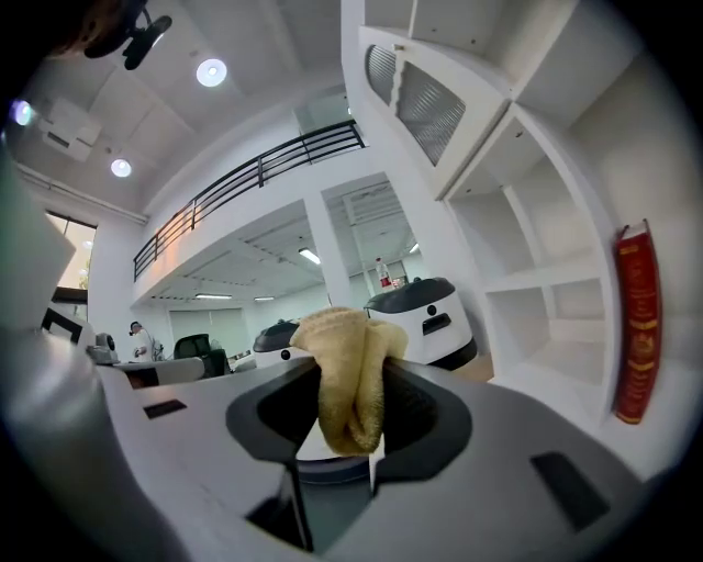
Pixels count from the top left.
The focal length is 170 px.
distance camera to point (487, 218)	352 mm
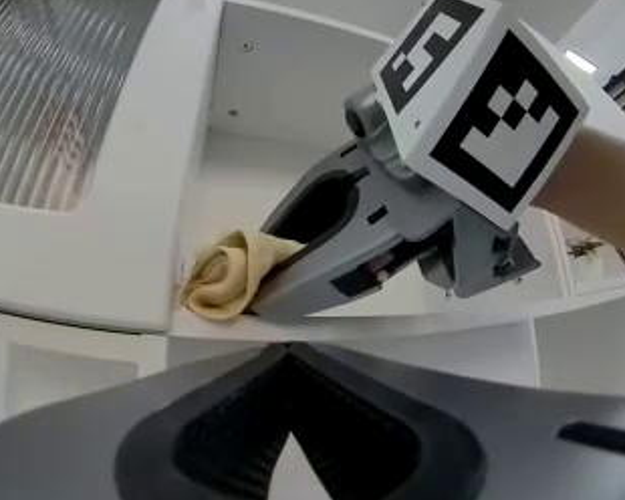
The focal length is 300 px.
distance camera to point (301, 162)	505 mm
